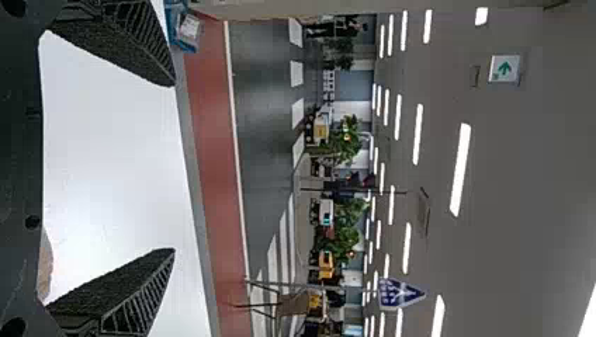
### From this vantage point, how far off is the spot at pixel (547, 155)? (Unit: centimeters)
I'd say 244.0 centimeters.

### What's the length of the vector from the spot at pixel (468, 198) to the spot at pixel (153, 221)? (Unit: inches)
168.4 inches

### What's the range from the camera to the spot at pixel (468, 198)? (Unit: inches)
I'd estimate 156.2 inches.

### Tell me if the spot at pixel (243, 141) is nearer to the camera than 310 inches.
yep

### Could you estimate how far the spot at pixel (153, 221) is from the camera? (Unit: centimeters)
Roughly 48.9 centimeters from the viewpoint.

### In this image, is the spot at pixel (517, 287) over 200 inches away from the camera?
nope

